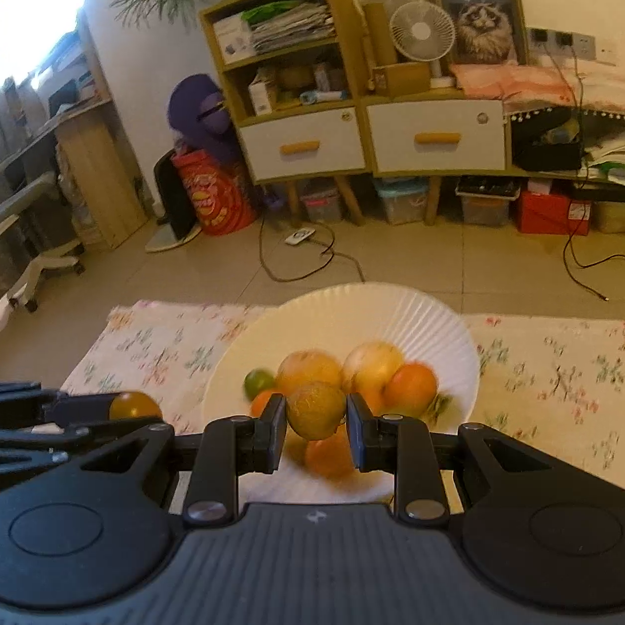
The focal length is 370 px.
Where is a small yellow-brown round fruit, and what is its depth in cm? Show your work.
Location: (316, 409)
Endpoints: (315, 381), (315, 440)
Apparent span = 440 - 381 = 59 px
Physical span: about 2.3 cm
Depth = focal length * physical span / apparent span = 370 * 2.3 / 59 = 14.4 cm
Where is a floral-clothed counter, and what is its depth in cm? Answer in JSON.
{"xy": [592, 377], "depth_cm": 23.9}
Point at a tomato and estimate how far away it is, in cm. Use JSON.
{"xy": [135, 405], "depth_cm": 17.0}
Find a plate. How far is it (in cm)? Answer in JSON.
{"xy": [418, 307], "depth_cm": 29.8}
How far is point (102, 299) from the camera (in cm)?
125.9
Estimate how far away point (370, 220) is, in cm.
115.4
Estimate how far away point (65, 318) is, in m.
1.242
